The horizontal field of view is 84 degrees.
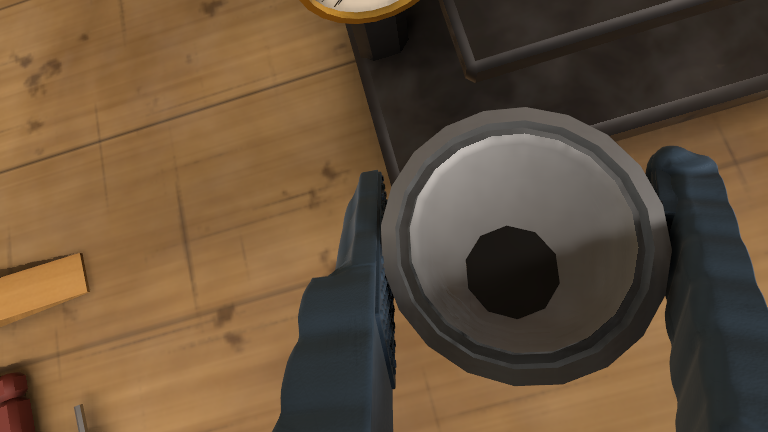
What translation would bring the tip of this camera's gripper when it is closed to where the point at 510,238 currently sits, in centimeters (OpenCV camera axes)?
(4.1, 1.4, -5.9)

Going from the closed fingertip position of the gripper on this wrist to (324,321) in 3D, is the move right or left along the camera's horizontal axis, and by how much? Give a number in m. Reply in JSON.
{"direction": "left", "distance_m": 0.018}

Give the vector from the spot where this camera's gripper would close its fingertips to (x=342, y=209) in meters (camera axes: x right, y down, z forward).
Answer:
(-0.037, 0.001, 0.155)

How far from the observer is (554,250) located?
5.61 inches

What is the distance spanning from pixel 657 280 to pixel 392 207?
0.088m

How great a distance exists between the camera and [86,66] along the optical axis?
419 mm

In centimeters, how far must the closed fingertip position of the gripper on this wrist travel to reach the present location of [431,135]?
13.2

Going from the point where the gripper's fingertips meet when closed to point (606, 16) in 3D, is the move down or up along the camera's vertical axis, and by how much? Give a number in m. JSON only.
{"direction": "up", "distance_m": 0.099}

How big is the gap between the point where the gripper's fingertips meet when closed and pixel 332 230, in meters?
0.160

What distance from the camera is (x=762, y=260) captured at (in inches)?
12.28

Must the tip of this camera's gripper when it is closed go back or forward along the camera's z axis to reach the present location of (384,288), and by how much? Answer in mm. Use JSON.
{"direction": "back", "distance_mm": 69}

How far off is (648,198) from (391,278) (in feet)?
0.291

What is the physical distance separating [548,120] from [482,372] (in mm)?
88

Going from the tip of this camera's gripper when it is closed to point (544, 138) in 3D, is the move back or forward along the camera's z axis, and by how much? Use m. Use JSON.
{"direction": "back", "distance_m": 0.055}

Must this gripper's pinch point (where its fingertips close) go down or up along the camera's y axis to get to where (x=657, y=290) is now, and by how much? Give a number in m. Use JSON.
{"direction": "down", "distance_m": 0.030}

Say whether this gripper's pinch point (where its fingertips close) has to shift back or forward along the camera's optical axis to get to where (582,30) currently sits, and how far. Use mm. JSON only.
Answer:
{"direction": "forward", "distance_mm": 24}

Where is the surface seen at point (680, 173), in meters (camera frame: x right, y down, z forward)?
(0.108, -0.015, 0.156)

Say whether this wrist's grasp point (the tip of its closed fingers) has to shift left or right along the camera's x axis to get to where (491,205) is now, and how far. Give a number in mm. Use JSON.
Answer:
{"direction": "right", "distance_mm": 35}

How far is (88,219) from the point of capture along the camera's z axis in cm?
38.5

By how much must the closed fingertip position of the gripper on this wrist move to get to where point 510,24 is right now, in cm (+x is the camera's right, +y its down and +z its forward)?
(6.6, -9.7, 2.8)
